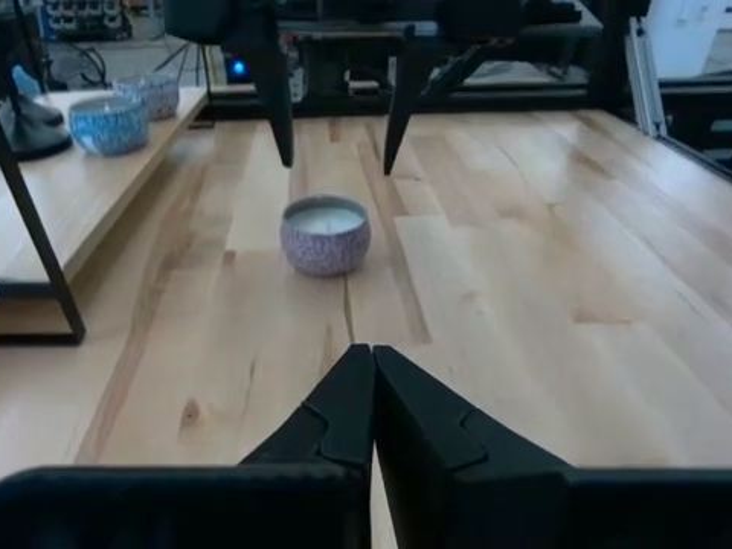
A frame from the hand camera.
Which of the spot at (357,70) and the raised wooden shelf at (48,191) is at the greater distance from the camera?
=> The spot at (357,70).
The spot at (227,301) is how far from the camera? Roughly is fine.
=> Around 12 inches.
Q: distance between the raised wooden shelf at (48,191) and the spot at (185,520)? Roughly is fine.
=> Around 15 inches.
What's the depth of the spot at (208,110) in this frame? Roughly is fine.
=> Around 24 inches.
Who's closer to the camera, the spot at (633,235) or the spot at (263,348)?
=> The spot at (263,348).
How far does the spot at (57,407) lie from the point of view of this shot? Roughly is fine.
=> Around 9 inches.
